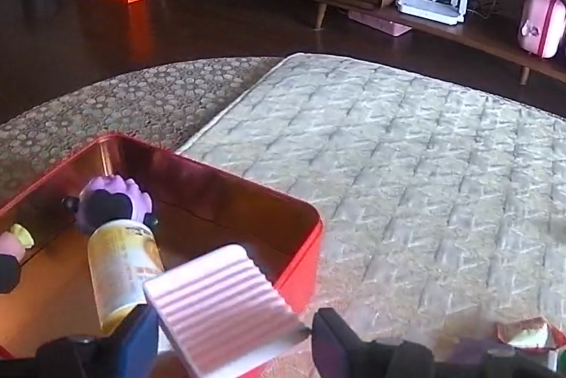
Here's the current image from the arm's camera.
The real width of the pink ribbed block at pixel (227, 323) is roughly 3.4 cm.
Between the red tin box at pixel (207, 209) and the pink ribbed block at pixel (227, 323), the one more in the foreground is the pink ribbed block.
